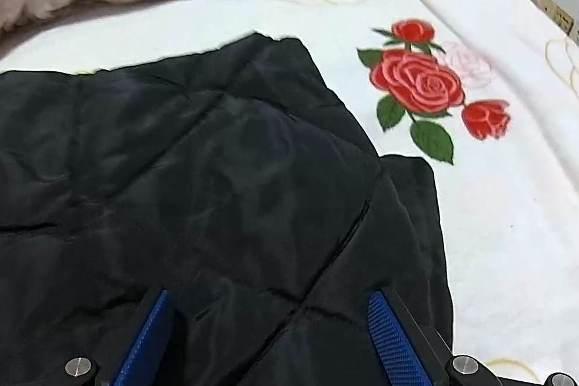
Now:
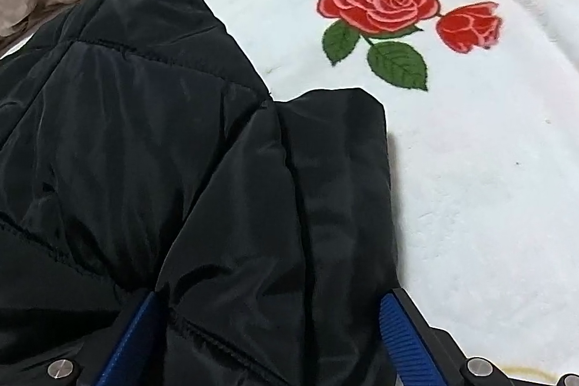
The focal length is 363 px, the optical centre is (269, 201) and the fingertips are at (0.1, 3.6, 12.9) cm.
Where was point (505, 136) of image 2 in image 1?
[505, 206]
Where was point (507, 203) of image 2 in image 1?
[504, 252]
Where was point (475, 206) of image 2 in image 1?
[483, 251]
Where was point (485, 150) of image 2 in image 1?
[491, 214]
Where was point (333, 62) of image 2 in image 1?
[384, 128]
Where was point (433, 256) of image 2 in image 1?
[456, 281]
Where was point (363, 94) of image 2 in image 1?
[423, 162]
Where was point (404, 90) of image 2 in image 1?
[437, 161]
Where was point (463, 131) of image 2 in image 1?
[477, 199]
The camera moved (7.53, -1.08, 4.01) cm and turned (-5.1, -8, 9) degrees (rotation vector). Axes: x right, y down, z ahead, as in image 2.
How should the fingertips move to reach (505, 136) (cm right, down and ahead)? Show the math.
In image 1: (505, 206)
Lens distortion: too large to triangulate
Depth ≈ 14.9 cm
Right of the camera ≈ 11.6 cm
Down from the camera ≈ -3.2 cm
Offset = (right, down, depth) − fingertips = (11.6, -3.2, 14.9) − (0.1, 3.6, 12.9) = (11.5, -6.8, 2.0) cm
Would closing now pinch that exact spot? no
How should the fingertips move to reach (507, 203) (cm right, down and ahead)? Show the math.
In image 1: (504, 252)
Lens distortion: too large to triangulate
Depth ≈ 13.6 cm
Right of the camera ≈ 10.6 cm
Down from the camera ≈ 0.1 cm
Offset = (right, down, depth) − fingertips = (10.6, 0.1, 13.6) − (0.1, 3.6, 12.9) = (10.5, -3.5, 0.7) cm
Would closing now pinch that exact spot? no
